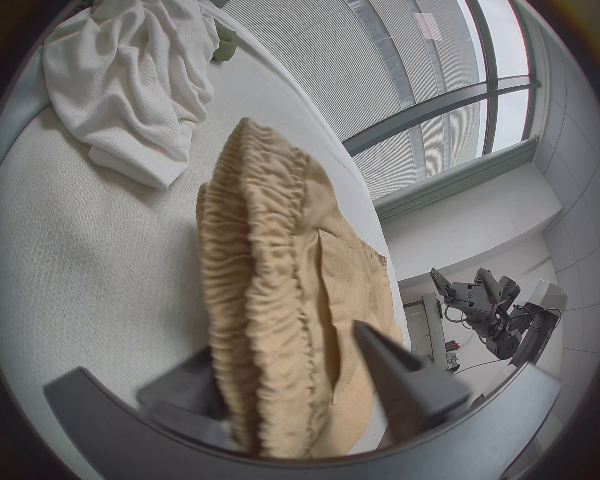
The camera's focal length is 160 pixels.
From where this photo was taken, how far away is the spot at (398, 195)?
The camera is 151.6 cm from the spot at (398, 195).
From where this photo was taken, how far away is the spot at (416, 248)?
The camera is 163.9 cm from the spot at (416, 248).
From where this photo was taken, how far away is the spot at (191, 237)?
The camera is 7.6 cm from the spot at (191, 237).
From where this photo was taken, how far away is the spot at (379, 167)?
The camera is 135.1 cm from the spot at (379, 167).
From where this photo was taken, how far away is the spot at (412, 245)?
The camera is 167.5 cm from the spot at (412, 245).
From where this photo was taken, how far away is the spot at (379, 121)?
The camera is 104.6 cm from the spot at (379, 121).
